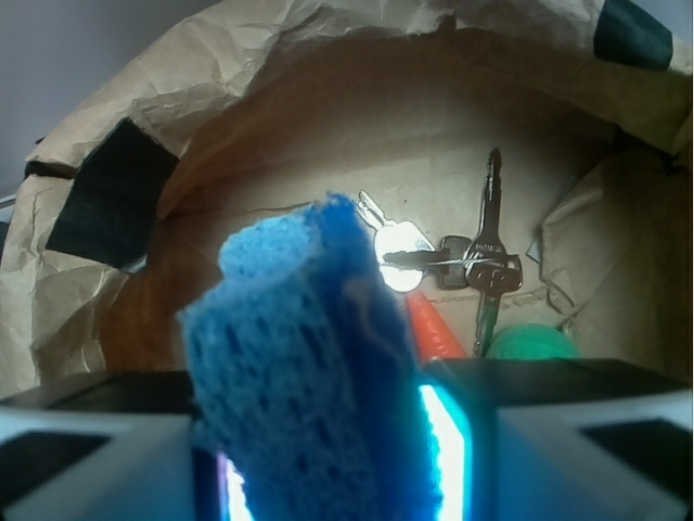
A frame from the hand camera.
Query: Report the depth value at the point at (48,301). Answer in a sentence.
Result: The point at (48,301) has a depth from the camera of 8.8 centimeters.
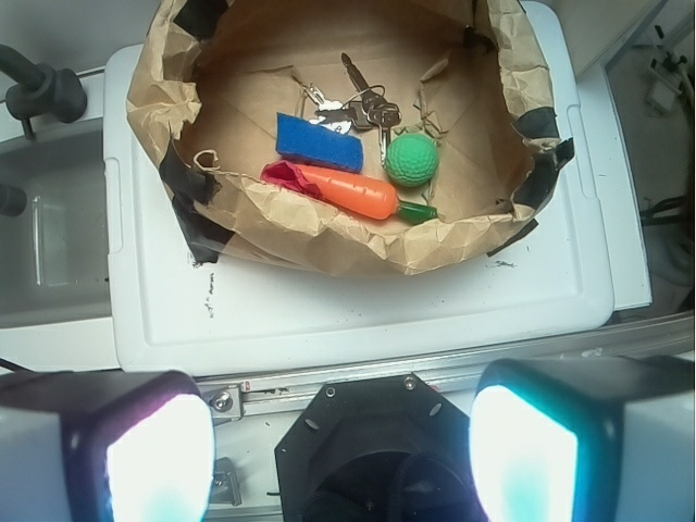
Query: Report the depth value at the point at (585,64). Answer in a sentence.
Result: The point at (585,64) has a depth from the camera of 28.8 centimeters.
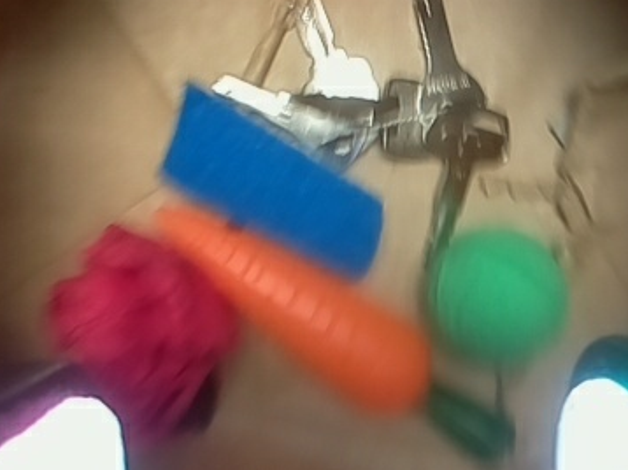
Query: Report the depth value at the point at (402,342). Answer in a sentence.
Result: The point at (402,342) has a depth from the camera of 17.4 centimeters.
